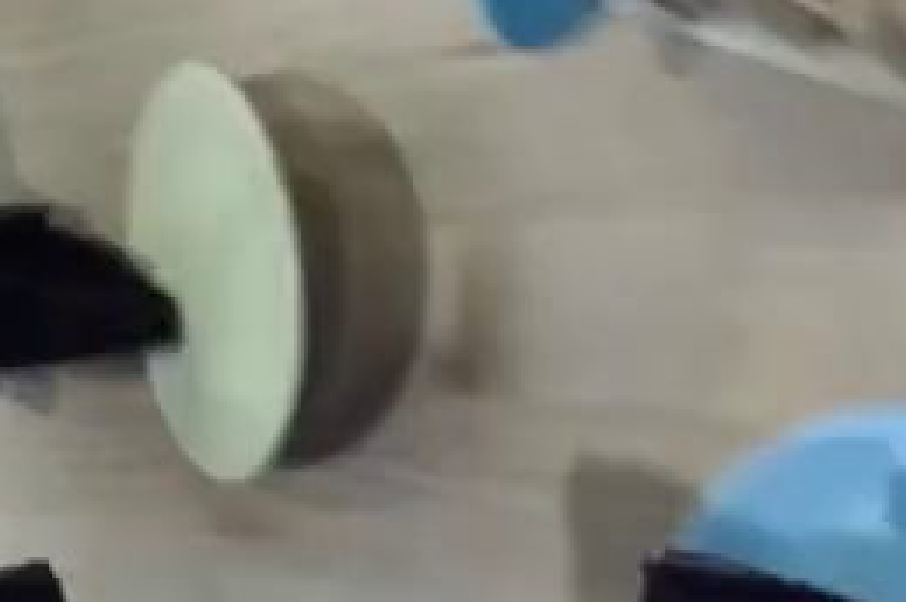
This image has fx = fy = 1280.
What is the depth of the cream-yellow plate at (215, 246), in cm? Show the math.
Real span ≈ 11.7 cm
Edges: (182, 64), (257, 478)
Apparent span = √((257 - 182)² + (478 - 64)²) = 421 px
Distance from the camera = focal length × real span / apparent span = 1280 × 11.7 / 421 = 35.6 cm
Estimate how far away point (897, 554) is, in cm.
28.1
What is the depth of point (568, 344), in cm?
32.8
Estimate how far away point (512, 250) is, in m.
0.335
